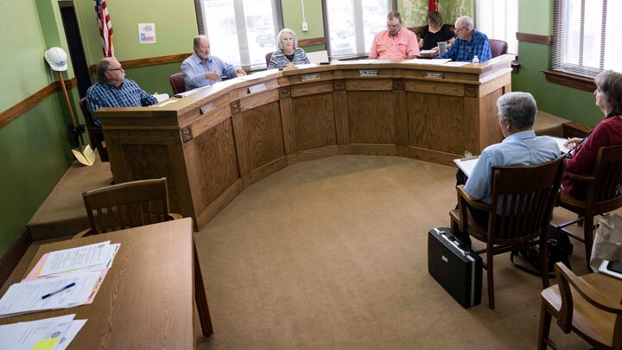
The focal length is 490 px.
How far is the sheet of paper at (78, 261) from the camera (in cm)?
211.3
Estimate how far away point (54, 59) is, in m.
5.055
